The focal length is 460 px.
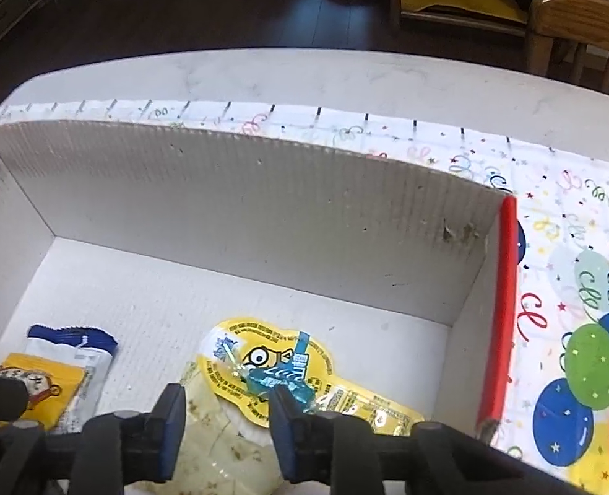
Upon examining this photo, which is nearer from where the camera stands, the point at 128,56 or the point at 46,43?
the point at 128,56

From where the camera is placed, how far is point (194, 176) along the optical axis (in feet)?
0.706

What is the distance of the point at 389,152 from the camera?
1.085 feet

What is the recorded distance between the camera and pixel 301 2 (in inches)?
80.20

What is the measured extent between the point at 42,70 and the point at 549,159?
7.586ft

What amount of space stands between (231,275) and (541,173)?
240 millimetres

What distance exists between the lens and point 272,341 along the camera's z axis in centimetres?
23.7

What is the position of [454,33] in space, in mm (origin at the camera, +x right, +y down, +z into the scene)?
(661, -902, 1739)

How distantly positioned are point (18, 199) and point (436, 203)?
0.249m

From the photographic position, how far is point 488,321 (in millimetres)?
149

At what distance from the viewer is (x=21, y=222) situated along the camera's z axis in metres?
0.264

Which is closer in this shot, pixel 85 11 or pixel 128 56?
pixel 128 56

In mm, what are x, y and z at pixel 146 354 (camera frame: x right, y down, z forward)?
(-89, 60, 246)

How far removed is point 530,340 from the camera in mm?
242

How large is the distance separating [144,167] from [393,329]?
6.17 inches

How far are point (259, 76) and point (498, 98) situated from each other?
21.4 cm

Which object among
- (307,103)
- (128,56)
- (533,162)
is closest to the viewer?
(533,162)

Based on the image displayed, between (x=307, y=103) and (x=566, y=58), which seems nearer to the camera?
(x=307, y=103)

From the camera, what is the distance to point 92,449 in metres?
0.072

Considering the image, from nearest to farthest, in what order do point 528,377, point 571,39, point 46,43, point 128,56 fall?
point 528,377 → point 571,39 → point 128,56 → point 46,43

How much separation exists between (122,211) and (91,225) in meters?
0.039

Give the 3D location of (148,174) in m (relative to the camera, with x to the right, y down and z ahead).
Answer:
(-0.077, -0.038, 0.222)

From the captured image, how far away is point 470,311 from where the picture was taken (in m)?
0.196
